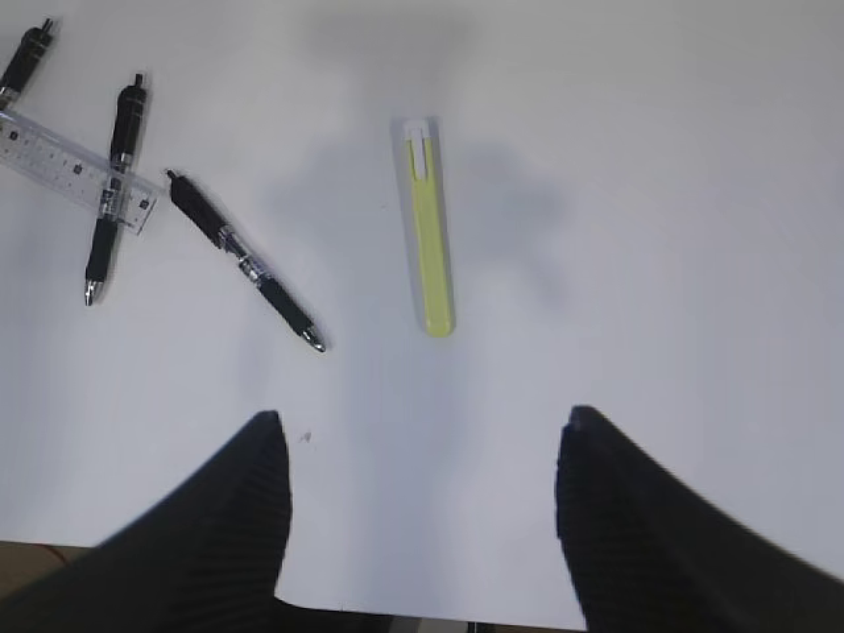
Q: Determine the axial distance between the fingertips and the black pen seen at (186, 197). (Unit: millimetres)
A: 288 mm
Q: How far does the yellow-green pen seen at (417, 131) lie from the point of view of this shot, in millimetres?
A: 377 mm
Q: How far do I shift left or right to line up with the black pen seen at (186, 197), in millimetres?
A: Left by 135 mm
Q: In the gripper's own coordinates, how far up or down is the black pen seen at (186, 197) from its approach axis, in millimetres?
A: Down by 38 mm
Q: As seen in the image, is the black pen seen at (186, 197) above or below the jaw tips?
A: Above
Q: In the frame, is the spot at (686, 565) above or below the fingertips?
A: Below
